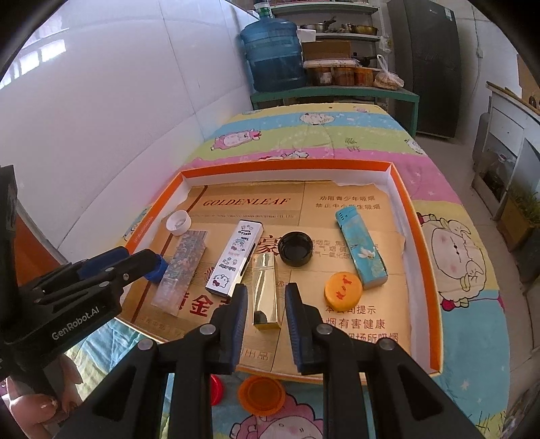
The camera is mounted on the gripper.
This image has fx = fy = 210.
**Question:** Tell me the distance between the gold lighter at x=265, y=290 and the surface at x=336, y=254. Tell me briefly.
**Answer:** The gold lighter at x=265, y=290 and the surface at x=336, y=254 sit about 73 mm from each other.

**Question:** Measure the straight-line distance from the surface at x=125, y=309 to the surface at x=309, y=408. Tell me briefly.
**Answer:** The distance separating the surface at x=125, y=309 and the surface at x=309, y=408 is roughly 204 mm.

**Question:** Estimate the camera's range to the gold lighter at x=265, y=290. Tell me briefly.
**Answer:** From the viewpoint of this photo, the gold lighter at x=265, y=290 is 149 mm away.

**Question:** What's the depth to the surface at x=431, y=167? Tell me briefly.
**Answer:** From where the picture was taken, the surface at x=431, y=167 is about 246 mm away.

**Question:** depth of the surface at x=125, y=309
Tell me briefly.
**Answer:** The surface at x=125, y=309 has a depth from the camera of 180 mm.

